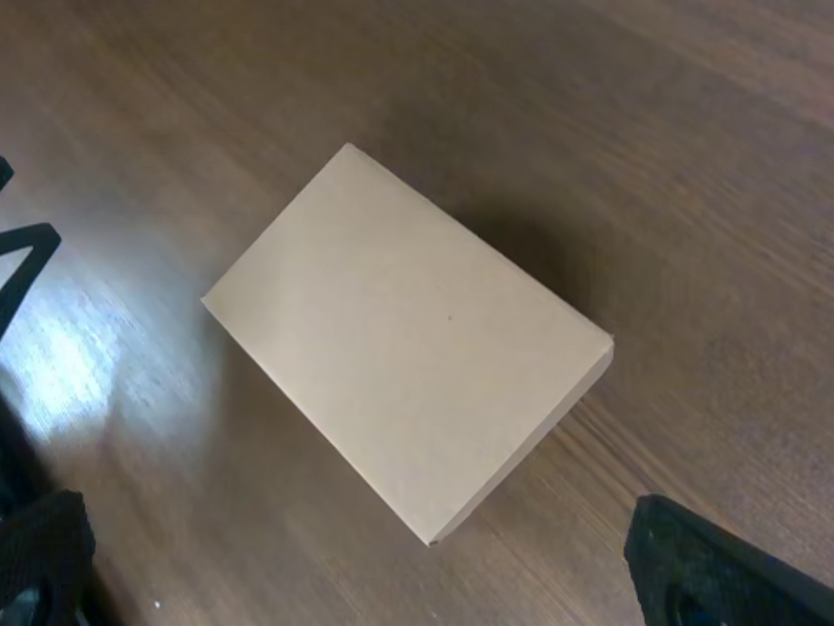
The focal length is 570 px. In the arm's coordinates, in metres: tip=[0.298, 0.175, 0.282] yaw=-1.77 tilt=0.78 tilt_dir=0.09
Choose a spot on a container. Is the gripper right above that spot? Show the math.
Container: at (412, 331)
Spot straight below the gripper: (471, 502)
Error right in the picture ≈ -0.027 m
Error up in the picture ≈ 0.087 m
Picture right, in the arm's axes = (cos(yaw), sin(yaw)) = (cos(-1.77), sin(-1.77)) = (-0.198, -0.980)
Picture up, in the arm's axes = (-sin(yaw), cos(yaw)) = (0.980, -0.198)
Move = error right × picture right + error up × picture up = -0.027 × (-0.198, -0.980) + 0.087 × (0.980, -0.198) = (0.091, 0.009) m
Goal = tip + move = (0.298, 0.175) + (0.091, 0.009) = (0.389, 0.184) m
Distance to move = √(0.091² + 0.009²) = 0.091 m
Lined up (within 0.02 m)? 0.091 ≥ 0.02, so no
